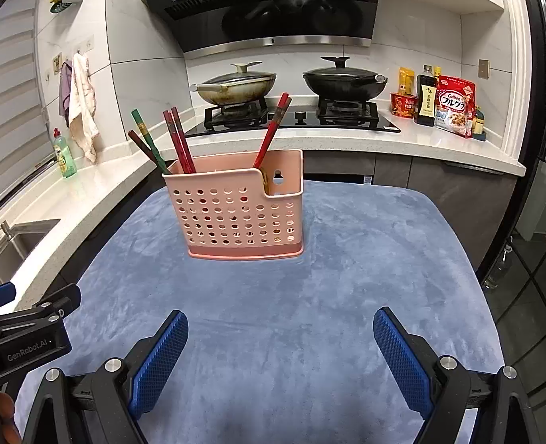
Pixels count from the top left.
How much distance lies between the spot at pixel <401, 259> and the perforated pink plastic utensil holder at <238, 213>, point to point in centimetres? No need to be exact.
Close to 25 centimetres.
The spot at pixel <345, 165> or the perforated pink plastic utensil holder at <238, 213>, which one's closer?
The perforated pink plastic utensil holder at <238, 213>.
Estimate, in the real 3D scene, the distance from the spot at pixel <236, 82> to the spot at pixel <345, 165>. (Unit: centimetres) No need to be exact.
Just about 47 centimetres.
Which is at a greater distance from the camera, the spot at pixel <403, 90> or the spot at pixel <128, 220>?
That would be the spot at pixel <403, 90>.
